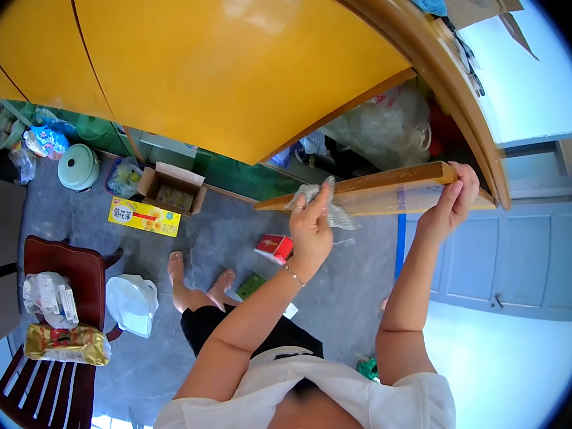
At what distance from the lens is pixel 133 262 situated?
38.32 inches

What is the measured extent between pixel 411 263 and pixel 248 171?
971 millimetres

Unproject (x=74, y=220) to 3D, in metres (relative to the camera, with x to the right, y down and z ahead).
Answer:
(-1.137, 0.027, 0.778)

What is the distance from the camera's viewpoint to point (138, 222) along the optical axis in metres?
0.81

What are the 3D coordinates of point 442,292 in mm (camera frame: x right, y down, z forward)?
(1289, 623, 1380)

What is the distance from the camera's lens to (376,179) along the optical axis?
0.25 m

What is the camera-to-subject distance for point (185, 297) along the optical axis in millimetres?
678

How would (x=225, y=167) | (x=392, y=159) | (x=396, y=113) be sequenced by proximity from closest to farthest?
1. (x=396, y=113)
2. (x=392, y=159)
3. (x=225, y=167)

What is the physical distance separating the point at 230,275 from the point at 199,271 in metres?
0.17

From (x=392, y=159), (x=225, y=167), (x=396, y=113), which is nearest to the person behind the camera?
(x=396, y=113)

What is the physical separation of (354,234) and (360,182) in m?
1.47

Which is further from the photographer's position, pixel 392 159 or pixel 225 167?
pixel 225 167

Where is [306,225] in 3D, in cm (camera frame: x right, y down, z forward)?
(2.8, 1.5, 30.2)

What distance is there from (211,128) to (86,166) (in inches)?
25.46

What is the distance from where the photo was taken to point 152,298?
2.766 feet

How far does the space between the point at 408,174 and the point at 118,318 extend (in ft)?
3.64

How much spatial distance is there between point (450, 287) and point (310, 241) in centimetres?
172.9

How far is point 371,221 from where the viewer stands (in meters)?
1.65

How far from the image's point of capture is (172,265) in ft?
3.40

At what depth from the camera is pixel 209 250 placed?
3.950 ft

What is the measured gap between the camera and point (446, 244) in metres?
1.33
